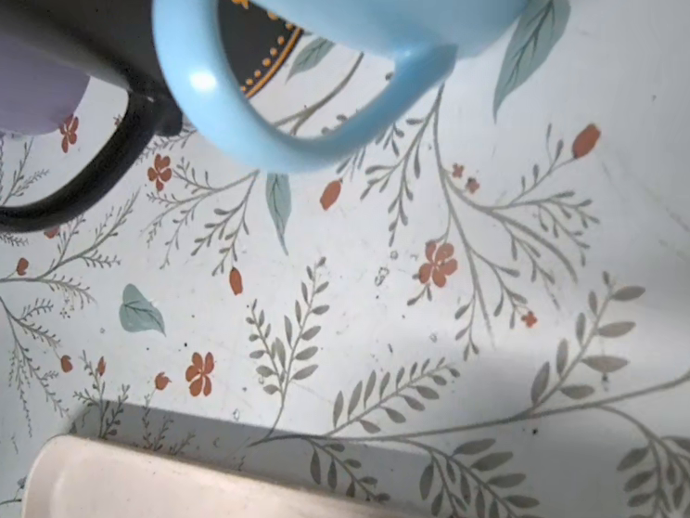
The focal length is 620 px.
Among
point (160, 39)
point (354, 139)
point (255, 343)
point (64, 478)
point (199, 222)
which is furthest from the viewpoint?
point (64, 478)

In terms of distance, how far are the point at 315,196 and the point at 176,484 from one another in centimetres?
11.2

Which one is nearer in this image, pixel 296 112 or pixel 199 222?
pixel 296 112

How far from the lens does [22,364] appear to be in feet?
1.055

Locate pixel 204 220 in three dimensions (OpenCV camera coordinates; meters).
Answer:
(-0.051, -0.011, 0.248)

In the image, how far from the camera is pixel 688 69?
0.143 metres

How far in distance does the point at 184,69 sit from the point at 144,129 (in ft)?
0.429

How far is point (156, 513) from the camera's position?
0.239 meters

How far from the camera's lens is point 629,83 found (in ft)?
0.496

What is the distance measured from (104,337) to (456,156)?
17.7 centimetres

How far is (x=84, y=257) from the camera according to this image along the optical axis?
0.973 feet

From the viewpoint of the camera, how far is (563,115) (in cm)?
16.1

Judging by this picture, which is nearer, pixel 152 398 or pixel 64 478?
pixel 152 398

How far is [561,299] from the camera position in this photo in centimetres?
15.3

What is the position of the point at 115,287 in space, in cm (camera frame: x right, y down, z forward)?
(-9.5, 1.3, 27.9)

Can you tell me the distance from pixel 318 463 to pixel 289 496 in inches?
0.51

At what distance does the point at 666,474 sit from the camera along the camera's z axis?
0.130 m

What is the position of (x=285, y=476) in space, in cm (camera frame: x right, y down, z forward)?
(-2.0, 6.8, 20.4)

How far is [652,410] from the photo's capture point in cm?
13.4

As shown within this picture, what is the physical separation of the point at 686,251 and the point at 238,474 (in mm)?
150

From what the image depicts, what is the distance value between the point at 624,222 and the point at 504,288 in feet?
0.112

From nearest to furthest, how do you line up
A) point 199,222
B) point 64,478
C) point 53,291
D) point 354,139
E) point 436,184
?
point 354,139 < point 436,184 < point 199,222 < point 64,478 < point 53,291

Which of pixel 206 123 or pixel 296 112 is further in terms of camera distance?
pixel 296 112
